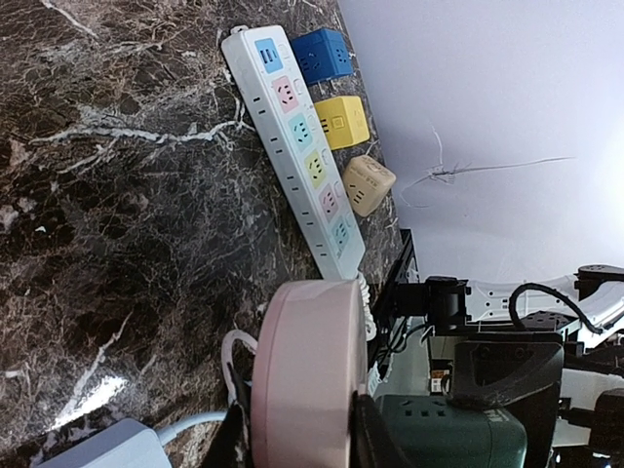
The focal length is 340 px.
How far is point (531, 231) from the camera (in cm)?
64.7
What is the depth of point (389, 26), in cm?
56.8
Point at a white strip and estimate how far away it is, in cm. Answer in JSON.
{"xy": [292, 146], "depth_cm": 31.1}
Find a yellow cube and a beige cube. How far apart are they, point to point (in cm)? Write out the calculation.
Yellow cube: at (341, 122), depth ≈ 36.3 cm
Beige cube: at (369, 183), depth ≈ 40.7 cm
Offset across the image ≈ 7.4 cm
Depth offset = 40.7 - 36.3 = 4.4 cm
Total distance = √(offset across the image² + depth offset²) = √(7.4² + 4.4²) = 8.6 cm
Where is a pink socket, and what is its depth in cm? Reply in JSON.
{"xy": [310, 390], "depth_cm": 8.5}
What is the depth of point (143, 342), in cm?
19.6
